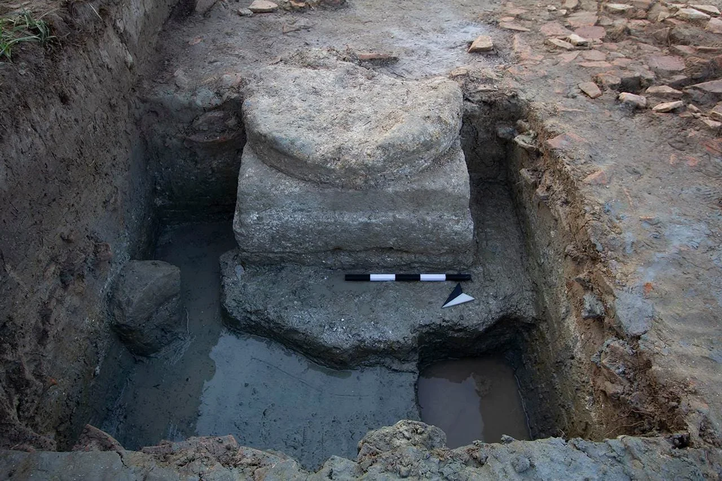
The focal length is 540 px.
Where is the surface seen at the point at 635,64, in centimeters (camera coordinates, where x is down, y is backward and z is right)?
(-111, -340, 173)

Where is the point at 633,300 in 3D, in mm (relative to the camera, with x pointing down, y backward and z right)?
(243, -2189, 1104)

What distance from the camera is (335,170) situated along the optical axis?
252 centimetres

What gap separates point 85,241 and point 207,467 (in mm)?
1384

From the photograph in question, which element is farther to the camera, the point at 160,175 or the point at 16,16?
the point at 160,175

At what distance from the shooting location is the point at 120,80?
296 cm

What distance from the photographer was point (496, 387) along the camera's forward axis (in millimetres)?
2951

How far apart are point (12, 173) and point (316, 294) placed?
1.47 metres

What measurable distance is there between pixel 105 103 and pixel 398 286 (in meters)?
1.81

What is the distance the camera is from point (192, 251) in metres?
3.47

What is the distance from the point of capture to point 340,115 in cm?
272

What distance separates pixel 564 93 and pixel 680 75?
0.75 metres

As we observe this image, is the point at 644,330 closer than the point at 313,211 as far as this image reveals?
Yes

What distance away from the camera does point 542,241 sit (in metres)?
2.87

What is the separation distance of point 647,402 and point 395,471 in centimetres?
99

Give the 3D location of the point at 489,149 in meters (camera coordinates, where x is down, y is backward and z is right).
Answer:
(-0.56, -3.32, 0.79)

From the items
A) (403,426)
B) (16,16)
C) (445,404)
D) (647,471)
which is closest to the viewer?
(647,471)

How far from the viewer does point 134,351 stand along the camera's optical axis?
2.86m

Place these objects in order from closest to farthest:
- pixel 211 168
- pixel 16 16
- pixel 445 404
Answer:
pixel 16 16
pixel 445 404
pixel 211 168

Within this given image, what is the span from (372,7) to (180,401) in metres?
3.14

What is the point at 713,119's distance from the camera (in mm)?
2949

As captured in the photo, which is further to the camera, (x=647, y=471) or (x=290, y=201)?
(x=290, y=201)

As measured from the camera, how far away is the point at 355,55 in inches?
136
